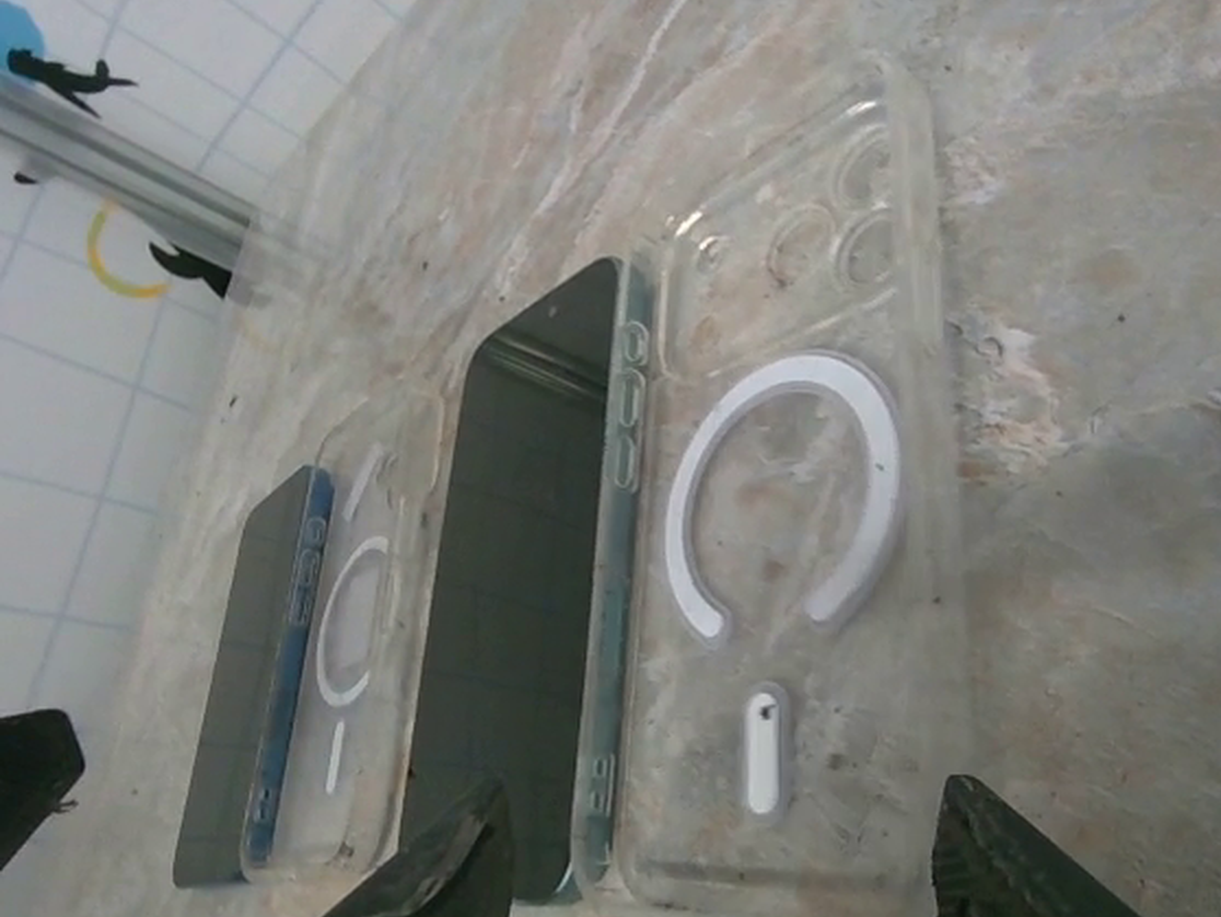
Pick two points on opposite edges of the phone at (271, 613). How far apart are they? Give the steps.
Actual span ≈ 14.5 cm
Edges: (216, 883), (302, 469)
Span in pixels = √((302 − 216)² + (883 − 469)²) = 423 px
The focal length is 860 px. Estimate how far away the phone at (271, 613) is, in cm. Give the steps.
Distance = focal length × actual span ÷ span in pixels = 860 × 14.5 ÷ 423 = 29.5 cm
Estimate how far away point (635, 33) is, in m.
0.264
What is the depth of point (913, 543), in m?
0.135
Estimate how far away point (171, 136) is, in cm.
61.3
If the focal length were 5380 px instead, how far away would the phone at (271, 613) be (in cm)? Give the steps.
Distance = focal length × actual span ÷ span in pixels = 5380 × 14.5 ÷ 423 = 184.4 cm
